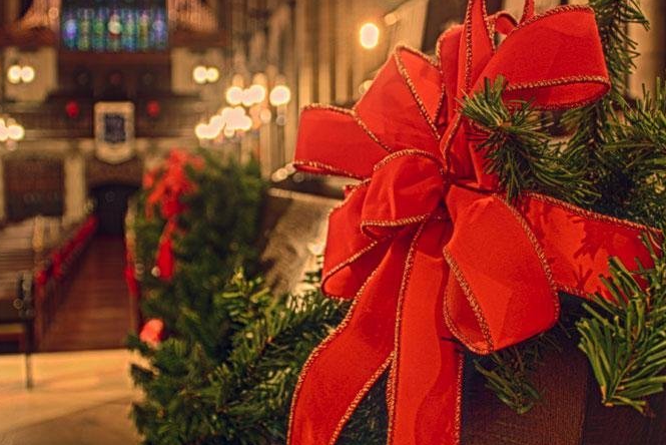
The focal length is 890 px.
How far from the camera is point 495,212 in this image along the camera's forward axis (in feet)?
2.57

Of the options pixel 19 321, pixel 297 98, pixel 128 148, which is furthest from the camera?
pixel 128 148

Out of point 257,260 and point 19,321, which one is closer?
point 257,260

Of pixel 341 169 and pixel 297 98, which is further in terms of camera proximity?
pixel 297 98

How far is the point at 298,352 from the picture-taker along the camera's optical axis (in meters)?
1.08

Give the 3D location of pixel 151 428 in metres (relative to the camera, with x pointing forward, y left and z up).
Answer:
(1.34, 0.27, -0.31)

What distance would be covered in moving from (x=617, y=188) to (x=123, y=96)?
123 ft

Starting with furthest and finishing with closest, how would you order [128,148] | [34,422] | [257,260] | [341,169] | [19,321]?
[128,148] > [19,321] > [34,422] > [257,260] > [341,169]

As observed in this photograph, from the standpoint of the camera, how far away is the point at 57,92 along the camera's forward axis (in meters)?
37.2

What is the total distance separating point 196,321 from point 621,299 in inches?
30.4

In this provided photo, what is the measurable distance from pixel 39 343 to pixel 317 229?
36.5ft

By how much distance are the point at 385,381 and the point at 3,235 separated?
99.5 ft

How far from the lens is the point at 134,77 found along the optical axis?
3768cm

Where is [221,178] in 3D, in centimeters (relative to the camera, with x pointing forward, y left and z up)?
(319, 40, 16)

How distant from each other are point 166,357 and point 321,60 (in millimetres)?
17289

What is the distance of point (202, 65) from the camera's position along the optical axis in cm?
3723

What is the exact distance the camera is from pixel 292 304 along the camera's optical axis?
1.14 metres

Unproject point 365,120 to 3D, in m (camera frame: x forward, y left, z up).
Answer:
(0.97, -0.03, 0.11)

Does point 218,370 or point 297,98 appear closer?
point 218,370

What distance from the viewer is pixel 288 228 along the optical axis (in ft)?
8.20

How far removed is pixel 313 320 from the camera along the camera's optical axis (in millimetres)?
1122

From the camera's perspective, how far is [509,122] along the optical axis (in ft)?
2.47

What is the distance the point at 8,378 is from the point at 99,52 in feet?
106
